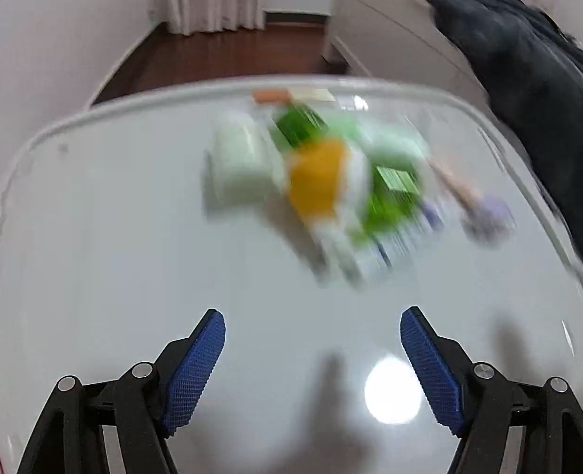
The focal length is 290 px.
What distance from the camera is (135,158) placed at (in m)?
0.227

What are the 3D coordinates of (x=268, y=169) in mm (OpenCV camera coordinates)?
(-15, -42, 178)

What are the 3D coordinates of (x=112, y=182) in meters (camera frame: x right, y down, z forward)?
(-0.153, -0.046, 0.209)

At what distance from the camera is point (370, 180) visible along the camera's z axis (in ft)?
0.538

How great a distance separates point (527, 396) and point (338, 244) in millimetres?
130

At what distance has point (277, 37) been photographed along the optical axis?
1380 mm

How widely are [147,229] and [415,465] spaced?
0.756ft

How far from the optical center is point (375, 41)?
2.364ft

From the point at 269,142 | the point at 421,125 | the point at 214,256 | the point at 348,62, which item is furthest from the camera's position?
the point at 348,62

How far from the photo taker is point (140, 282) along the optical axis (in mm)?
166

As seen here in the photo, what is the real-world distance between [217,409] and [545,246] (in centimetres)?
32.1

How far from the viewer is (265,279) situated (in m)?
0.176

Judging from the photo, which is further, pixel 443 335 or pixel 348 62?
pixel 348 62

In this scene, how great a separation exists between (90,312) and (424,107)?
0.404 meters

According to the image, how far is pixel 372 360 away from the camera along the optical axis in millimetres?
152

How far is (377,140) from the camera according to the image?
0.196m

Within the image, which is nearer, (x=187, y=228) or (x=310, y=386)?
(x=310, y=386)

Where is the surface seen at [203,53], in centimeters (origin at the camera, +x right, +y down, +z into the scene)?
(-46.8, -93.0, 120.8)

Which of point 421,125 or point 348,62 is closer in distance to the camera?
point 421,125

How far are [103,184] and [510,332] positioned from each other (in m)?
0.347

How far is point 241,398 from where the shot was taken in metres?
0.135

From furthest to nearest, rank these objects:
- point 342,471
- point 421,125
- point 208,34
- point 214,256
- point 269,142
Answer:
point 208,34 > point 421,125 > point 269,142 > point 214,256 > point 342,471

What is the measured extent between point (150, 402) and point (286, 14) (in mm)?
1996
